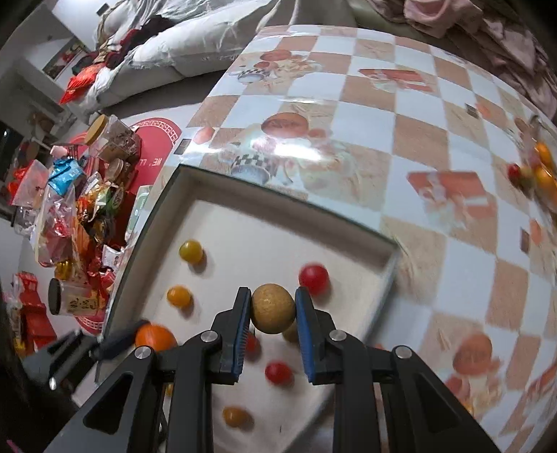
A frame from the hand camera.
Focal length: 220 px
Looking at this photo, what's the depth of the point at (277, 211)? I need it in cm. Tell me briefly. About 19.2 cm from the camera.
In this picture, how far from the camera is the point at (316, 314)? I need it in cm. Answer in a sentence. That's 9.4 cm.
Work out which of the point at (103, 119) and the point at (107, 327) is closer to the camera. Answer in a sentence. The point at (107, 327) sits closer.
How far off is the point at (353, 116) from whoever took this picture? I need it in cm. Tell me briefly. 20.8 cm.
